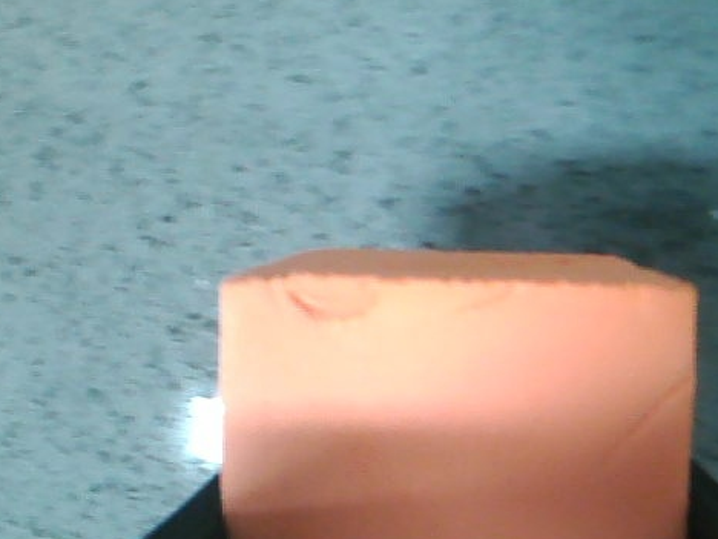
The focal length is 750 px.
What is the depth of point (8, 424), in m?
0.193
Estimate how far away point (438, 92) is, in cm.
17.1
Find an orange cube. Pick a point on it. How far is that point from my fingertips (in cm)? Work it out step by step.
Where the fingertips would meet: pixel (466, 503), depth ≈ 11.7 cm
Orange cube: pixel (453, 470), depth ≈ 8.2 cm
Ahead = object depth - fingertip depth = 8.2 - 11.7 = -3.5 cm
Right of the fingertips ≈ -0.2 cm
Down from the fingertips ≈ -1.3 cm
Straight-line distance = sqrt(ahead^2 + right^2 + down^2) = sqrt((-3.5)^2 + (-0.2)^2 + (-1.3)^2) = 3.7 cm
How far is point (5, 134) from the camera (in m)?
0.191
